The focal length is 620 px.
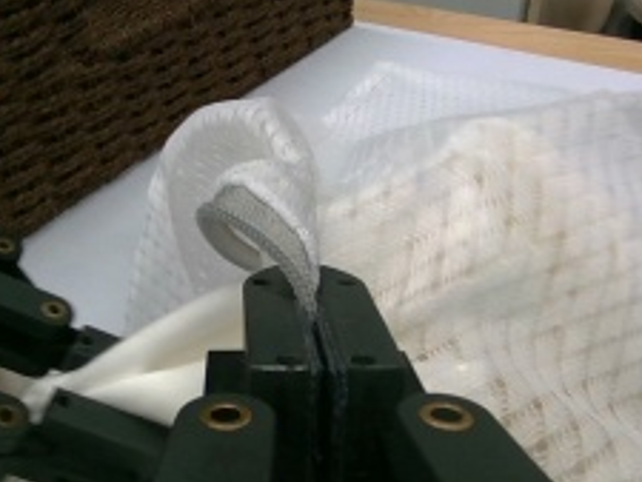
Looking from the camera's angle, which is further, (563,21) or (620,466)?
(563,21)

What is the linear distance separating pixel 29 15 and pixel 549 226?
22.5cm

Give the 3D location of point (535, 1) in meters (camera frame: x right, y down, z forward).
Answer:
(0.447, -0.506, 1.405)

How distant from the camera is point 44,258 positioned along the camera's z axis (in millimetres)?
282

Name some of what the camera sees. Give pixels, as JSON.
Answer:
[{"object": "mesh", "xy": [569, 249]}]

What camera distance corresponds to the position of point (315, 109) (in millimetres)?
376

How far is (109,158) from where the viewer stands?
1.057 ft

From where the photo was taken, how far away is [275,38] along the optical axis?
1.316 ft

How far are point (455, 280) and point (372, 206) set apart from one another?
0.101 feet

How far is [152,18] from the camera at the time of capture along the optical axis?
319 millimetres

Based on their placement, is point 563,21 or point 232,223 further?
point 563,21

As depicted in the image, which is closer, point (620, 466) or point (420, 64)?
point (620, 466)

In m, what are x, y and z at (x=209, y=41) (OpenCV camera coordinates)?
(-0.064, -0.114, 0.356)

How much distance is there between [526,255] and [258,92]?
26.0cm

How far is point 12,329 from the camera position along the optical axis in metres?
0.14

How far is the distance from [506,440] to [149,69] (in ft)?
0.99

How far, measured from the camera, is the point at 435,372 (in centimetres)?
15.6

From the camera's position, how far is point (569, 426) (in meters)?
0.15
